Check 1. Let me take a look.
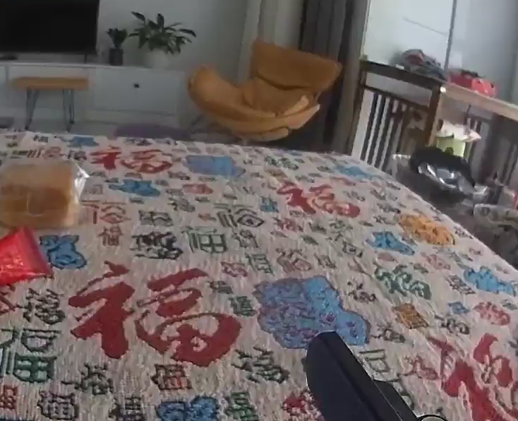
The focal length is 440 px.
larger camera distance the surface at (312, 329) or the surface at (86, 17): surface at (86, 17)
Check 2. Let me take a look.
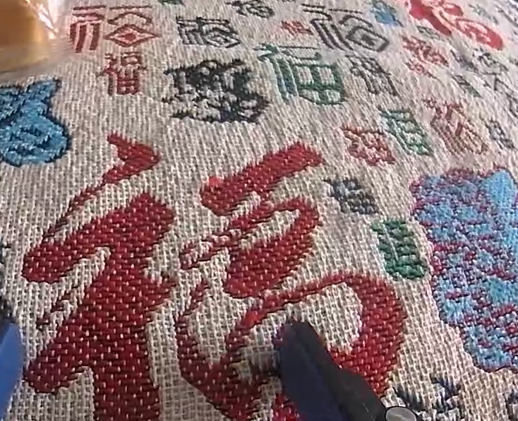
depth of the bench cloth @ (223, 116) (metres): 0.18
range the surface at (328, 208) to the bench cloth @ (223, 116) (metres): 0.06
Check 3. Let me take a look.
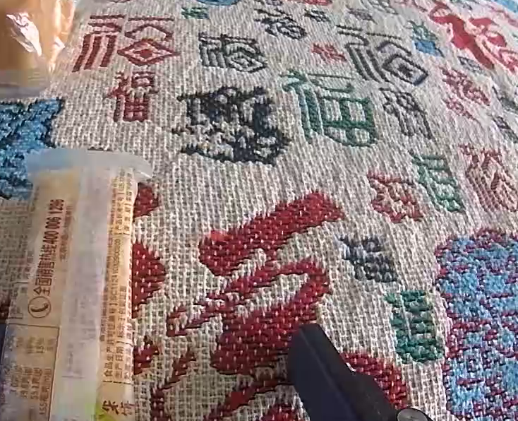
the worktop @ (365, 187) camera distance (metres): 0.17
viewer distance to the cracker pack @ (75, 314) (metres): 0.10
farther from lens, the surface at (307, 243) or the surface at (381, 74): surface at (381, 74)
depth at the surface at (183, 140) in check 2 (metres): 0.17
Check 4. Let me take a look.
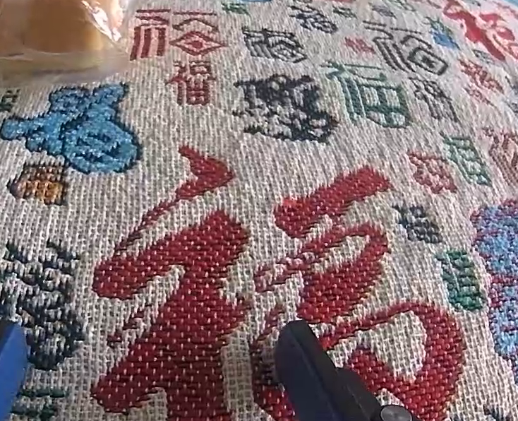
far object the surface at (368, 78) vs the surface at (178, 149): surface at (368, 78)
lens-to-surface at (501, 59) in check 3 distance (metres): 0.30
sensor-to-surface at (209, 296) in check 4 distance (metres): 0.13
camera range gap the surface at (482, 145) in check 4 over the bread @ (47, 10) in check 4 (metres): 0.06
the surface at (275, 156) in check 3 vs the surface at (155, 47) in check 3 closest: surface at (275, 156) in check 3
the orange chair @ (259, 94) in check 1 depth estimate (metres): 2.44
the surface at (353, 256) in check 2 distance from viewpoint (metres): 0.15
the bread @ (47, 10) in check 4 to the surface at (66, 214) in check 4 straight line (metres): 0.09
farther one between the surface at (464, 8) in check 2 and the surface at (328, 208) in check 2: surface at (464, 8) in check 2
